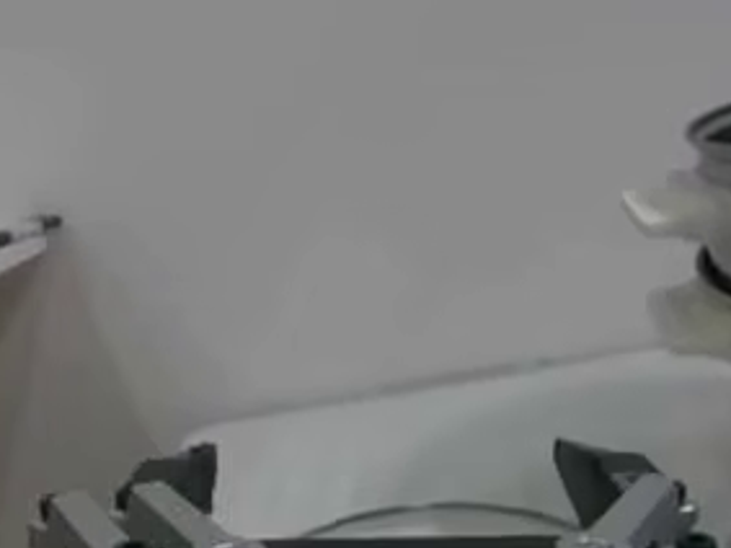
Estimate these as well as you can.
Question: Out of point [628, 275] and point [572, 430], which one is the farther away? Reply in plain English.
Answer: In this photo, of point [628, 275] and point [572, 430], the more distant one is point [628, 275].

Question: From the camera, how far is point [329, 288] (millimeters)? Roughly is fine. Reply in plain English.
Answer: In camera coordinates, point [329, 288] has a depth of 775 mm.

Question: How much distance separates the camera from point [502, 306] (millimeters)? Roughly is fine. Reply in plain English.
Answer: The depth at point [502, 306] is 764 mm.

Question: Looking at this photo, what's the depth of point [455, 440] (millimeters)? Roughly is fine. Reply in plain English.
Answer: The distance from the camera to point [455, 440] is 660 mm.

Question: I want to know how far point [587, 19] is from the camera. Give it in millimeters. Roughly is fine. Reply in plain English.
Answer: The depth at point [587, 19] is 693 mm.

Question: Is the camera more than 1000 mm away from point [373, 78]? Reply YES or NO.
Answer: NO

